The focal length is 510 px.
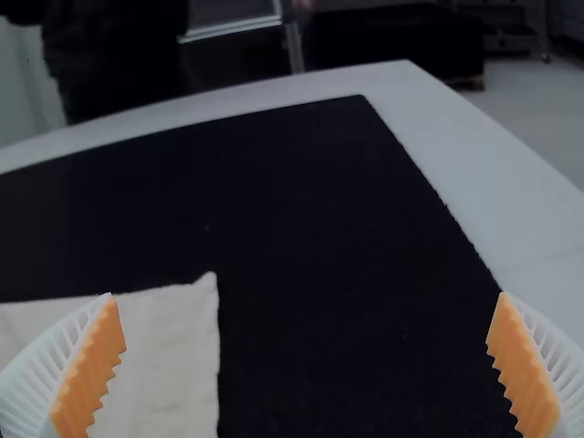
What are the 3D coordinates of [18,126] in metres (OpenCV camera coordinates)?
(-2.105, -0.767, 3.160)

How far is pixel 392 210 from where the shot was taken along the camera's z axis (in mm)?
523

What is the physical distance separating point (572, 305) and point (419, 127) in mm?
434

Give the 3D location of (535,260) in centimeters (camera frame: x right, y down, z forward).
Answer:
(22.7, 3.1, 43.6)

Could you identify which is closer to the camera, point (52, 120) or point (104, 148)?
point (104, 148)

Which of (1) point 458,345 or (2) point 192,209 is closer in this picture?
(1) point 458,345

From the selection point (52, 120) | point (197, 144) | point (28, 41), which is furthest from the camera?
point (52, 120)

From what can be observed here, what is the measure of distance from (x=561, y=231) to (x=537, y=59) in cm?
407.6

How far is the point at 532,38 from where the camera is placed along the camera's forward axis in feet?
11.833

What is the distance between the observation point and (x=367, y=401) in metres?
0.318

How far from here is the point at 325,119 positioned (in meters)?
0.784

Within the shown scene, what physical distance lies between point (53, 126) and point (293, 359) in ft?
12.064

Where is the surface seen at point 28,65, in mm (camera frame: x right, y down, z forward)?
(-2045, -1236, 3095)

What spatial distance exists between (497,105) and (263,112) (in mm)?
2464

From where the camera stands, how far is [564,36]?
372.7cm

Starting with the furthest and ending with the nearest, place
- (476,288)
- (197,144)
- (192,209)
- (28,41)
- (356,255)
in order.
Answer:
(28,41) → (197,144) → (192,209) → (356,255) → (476,288)

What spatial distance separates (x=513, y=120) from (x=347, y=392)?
2704mm

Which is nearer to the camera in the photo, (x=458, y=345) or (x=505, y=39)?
(x=458, y=345)

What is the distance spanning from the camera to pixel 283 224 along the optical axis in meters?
0.527

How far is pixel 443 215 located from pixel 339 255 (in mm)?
122

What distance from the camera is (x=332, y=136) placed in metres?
0.718

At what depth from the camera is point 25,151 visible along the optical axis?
96.6 centimetres

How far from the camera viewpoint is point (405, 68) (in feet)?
3.419
